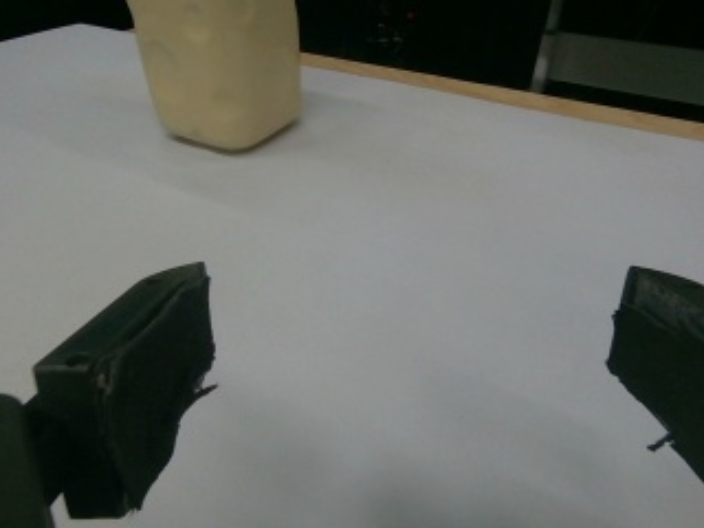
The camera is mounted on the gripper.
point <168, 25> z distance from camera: 275 mm
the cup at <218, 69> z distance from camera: 282 mm
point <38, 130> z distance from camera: 351 mm
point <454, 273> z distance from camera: 225 mm
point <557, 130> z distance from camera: 350 mm
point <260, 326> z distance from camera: 201 mm
